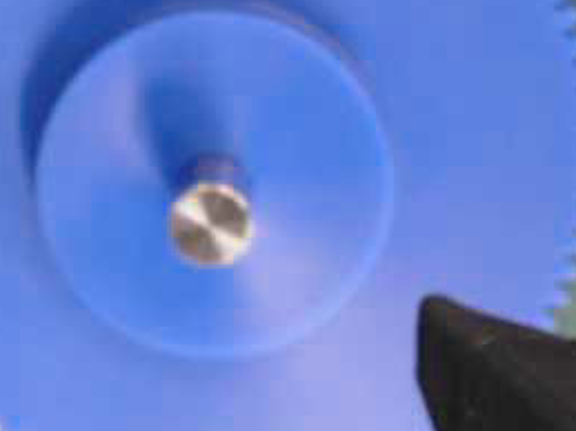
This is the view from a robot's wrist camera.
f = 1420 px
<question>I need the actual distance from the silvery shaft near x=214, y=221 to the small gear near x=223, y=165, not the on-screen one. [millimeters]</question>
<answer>13 millimeters.</answer>
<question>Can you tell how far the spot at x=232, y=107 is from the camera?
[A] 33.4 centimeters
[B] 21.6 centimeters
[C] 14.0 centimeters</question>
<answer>[B]</answer>
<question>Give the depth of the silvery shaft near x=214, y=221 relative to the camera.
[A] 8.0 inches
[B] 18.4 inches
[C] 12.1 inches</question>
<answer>[A]</answer>
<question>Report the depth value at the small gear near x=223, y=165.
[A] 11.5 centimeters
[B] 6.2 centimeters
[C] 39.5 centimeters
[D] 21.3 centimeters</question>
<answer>[D]</answer>
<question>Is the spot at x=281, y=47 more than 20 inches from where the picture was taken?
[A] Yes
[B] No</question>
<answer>[B]</answer>
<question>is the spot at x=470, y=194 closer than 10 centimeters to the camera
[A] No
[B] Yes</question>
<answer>[A]</answer>
